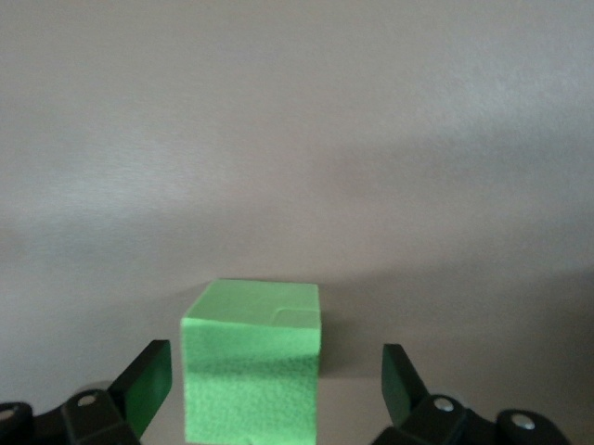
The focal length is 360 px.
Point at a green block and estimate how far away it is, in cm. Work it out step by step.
Location: (251, 333)
Opposite edges: (183, 362), (317, 362)
Apparent span = 317 − 183 = 134 px
Actual span ≈ 5.8 cm
Depth = focal length × actual span / apparent span = 360 × 5.8 / 134 = 15.6 cm
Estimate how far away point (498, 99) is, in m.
0.187
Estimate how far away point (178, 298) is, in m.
0.214
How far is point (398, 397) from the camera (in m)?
0.124
